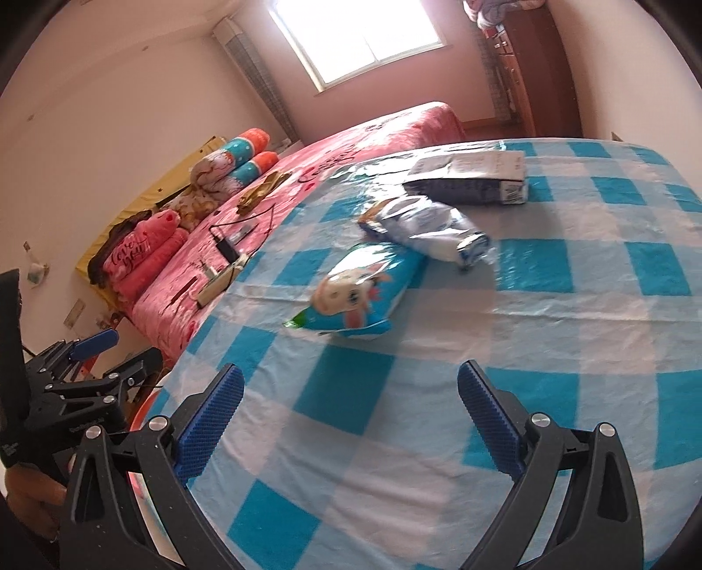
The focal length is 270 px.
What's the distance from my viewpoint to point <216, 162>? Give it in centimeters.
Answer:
Looks like 167.0 centimeters.
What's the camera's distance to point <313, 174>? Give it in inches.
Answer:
It's about 39.3 inches away.
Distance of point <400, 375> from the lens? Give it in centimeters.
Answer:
I'd estimate 15.5 centimeters.
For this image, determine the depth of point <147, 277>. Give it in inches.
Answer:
Estimated at 53.6 inches.
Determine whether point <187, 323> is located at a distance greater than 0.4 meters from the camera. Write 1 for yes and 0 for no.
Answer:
1
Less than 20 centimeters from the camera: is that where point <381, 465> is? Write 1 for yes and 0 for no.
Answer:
1
